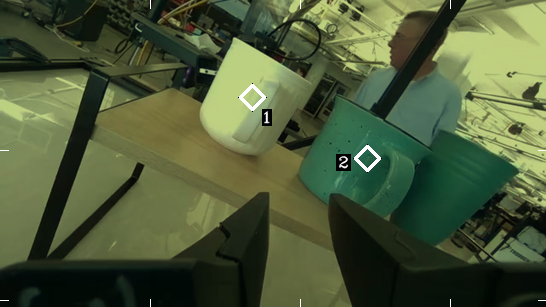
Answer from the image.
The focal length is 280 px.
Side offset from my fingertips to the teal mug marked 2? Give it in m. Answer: 0.072 to the right
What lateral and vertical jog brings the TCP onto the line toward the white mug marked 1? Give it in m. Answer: 0.030 to the left / 0.022 up
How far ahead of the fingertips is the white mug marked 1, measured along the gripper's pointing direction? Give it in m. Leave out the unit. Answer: 0.138
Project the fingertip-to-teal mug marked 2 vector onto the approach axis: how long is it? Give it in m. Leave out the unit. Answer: 0.137
